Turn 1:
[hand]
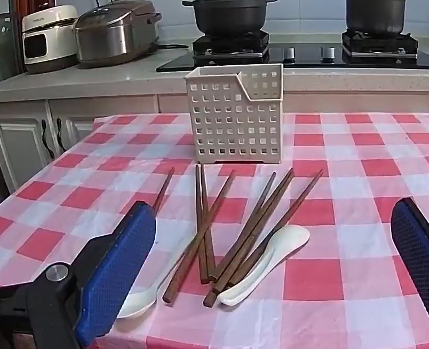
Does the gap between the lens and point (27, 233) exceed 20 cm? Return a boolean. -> True
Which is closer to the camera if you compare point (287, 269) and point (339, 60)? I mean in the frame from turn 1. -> Should be point (287, 269).
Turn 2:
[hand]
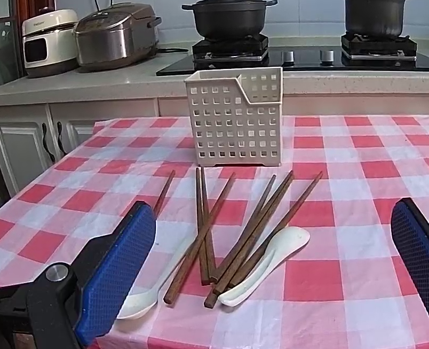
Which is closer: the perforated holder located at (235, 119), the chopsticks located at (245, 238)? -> Going with the chopsticks.
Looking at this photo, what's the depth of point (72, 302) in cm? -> Close to 7.5 cm.
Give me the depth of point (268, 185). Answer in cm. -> Around 46.9 cm.
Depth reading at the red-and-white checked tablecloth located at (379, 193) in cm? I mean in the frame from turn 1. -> Roughly 40.7 cm from the viewpoint.
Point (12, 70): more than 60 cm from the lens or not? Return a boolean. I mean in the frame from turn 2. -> True
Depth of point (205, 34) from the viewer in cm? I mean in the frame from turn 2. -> That's 93.6 cm.
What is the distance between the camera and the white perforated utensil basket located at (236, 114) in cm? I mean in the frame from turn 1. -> Roughly 49.4 cm.
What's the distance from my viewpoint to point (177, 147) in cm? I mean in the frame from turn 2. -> The camera is 64.1 cm from point (177, 147).
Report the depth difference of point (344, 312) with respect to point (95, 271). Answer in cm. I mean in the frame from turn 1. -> That's about 17.6 cm.
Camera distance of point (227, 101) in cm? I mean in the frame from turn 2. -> Looks like 49.1 cm.
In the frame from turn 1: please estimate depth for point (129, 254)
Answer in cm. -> Close to 10.0 cm.
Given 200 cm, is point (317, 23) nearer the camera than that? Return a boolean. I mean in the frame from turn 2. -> True
